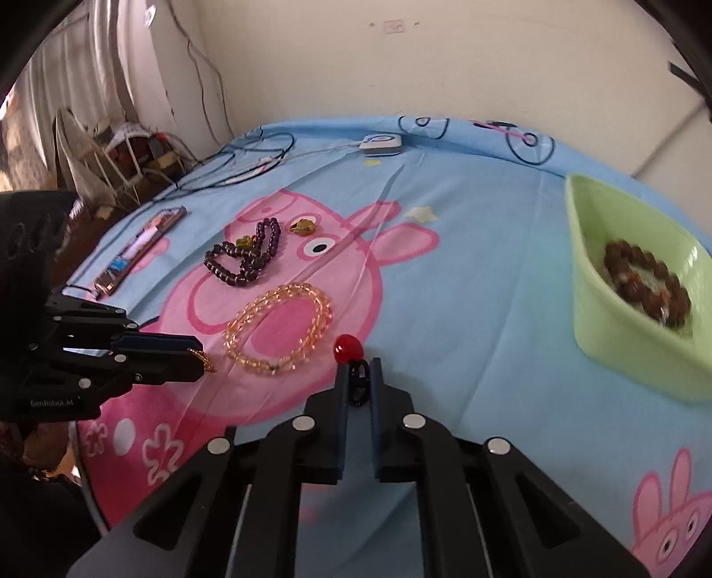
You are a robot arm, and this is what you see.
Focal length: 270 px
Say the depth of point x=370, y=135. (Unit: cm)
about 38.5cm
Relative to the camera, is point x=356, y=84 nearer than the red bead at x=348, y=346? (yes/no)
no
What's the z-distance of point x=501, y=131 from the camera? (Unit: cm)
about 27.1cm
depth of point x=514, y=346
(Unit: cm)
about 12.5cm
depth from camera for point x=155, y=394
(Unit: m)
about 0.135m
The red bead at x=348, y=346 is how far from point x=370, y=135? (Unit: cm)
about 38.9cm
